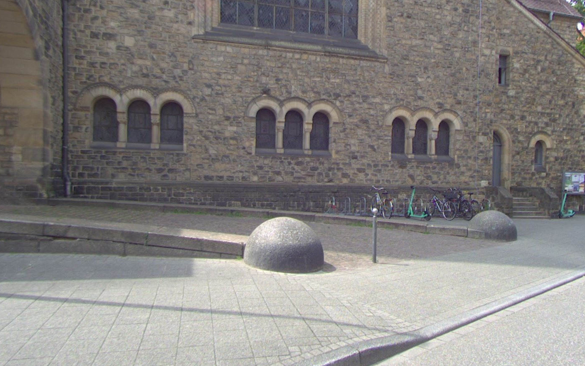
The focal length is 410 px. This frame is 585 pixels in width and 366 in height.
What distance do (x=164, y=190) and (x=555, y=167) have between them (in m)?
17.3

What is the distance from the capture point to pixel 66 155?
13.3m

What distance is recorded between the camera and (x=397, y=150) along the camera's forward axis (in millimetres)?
16387

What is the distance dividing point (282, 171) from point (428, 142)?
6265 millimetres

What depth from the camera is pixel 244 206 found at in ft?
47.8

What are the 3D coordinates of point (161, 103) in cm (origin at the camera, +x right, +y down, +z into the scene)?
(-438, -255, 1416)

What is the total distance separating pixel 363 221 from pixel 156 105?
25.5ft

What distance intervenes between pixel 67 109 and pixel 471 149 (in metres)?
14.8

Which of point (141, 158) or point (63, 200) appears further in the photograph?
point (141, 158)

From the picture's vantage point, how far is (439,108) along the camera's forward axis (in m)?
16.3

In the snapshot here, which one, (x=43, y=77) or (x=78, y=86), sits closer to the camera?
(x=43, y=77)

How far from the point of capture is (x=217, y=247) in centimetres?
678

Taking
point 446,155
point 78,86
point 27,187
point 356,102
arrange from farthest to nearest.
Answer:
point 446,155
point 356,102
point 78,86
point 27,187

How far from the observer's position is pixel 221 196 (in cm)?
1436

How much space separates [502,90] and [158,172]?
1496cm

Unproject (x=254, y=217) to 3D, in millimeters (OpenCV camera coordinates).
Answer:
(-1076, 956, 11961)

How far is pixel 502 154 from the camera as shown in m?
18.6

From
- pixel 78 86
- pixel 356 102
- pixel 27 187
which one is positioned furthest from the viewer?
pixel 356 102

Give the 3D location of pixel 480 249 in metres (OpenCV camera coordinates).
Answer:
(4.12, 1.41, 8.87)

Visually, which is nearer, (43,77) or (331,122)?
(43,77)

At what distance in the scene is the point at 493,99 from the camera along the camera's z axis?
16844 mm

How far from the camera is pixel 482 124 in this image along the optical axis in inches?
662

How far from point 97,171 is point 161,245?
800cm
